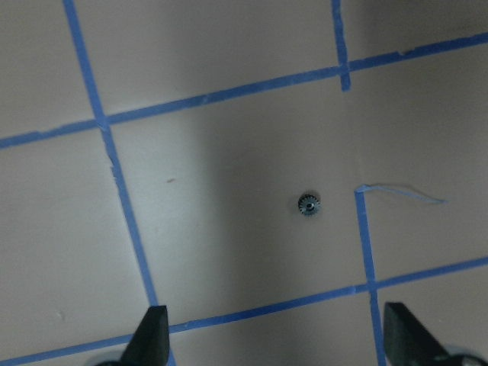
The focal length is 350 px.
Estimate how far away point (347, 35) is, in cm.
34.0
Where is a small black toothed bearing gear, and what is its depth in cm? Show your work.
Pixel: (309, 203)
Opposite edges: (300, 197), (316, 213)
Span in the image = sqrt((316 - 300)^2 + (213 - 197)^2) = 23 px
True span: about 2.5 cm
Distance = focal length * true span / span in the image = 350 * 2.5 / 23 = 38.0 cm
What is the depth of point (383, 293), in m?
0.401
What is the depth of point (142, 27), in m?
0.332
